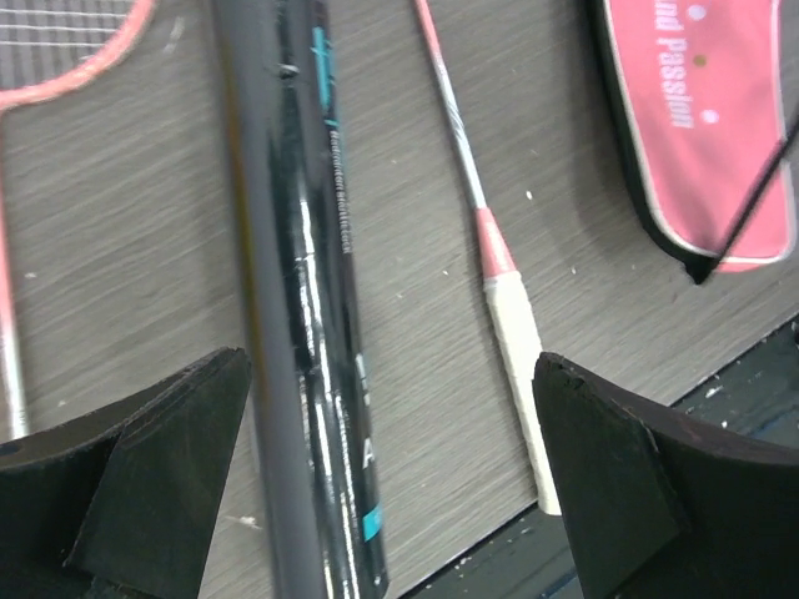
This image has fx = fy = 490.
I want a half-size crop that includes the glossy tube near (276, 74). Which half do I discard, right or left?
right
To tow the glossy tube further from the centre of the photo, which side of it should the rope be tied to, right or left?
left
